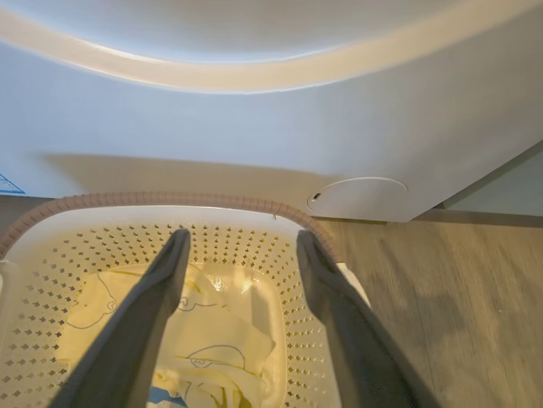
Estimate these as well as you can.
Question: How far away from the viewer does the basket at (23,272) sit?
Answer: ~0.225 m

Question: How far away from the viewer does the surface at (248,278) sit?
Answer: ~0.353 m

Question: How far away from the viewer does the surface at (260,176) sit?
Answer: ~0.298 m

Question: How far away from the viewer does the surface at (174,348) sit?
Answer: ~0.228 m

